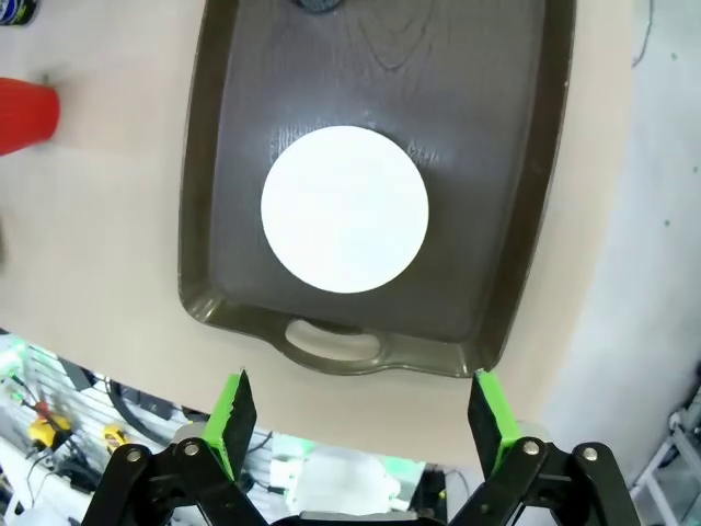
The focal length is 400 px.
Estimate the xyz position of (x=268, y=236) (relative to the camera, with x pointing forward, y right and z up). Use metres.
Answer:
(0.274, -0.058, 0.025)

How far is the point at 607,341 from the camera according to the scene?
1.236m

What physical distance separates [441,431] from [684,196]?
1.344 m

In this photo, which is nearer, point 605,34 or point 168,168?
point 605,34

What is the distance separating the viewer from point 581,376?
50.76 inches

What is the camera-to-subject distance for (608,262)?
115.6 cm

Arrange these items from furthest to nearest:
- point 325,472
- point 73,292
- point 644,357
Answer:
point 644,357
point 325,472
point 73,292

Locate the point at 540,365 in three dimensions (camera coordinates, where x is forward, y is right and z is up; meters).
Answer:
(0.345, 0.182, -0.090)

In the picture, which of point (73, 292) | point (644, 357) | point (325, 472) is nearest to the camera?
point (73, 292)

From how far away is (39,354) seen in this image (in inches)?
24.99

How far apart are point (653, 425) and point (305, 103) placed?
1910mm

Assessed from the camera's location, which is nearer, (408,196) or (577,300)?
(408,196)

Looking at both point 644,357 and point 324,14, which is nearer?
point 324,14

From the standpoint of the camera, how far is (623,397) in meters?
1.291

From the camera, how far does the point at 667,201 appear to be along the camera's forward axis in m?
1.056

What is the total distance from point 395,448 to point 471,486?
4.581 feet

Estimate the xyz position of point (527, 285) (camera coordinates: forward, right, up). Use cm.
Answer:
(32.2, 15.2, -1.2)

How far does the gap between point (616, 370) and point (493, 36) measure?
1471mm

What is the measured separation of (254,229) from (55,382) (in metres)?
0.686

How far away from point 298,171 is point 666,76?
1434 millimetres

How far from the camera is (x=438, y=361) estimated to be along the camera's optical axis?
334mm

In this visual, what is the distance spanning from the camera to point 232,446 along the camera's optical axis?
4.72 inches

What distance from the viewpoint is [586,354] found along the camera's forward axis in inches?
49.67
